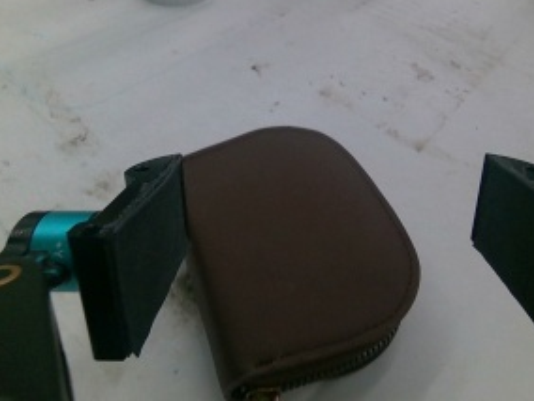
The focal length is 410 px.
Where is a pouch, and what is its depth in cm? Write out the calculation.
Location: (305, 264)
Edge pixels: (194, 284), (400, 227)
Size in the image = sqrt((400 - 194)^2 + (284 - 227)^2) = 214 px
True size: about 8.0 cm
Depth = focal length * true size / size in the image = 410 * 8.0 / 214 = 15.3 cm
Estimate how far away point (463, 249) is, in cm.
19.6
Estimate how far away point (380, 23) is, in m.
0.33
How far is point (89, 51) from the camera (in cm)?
27.0
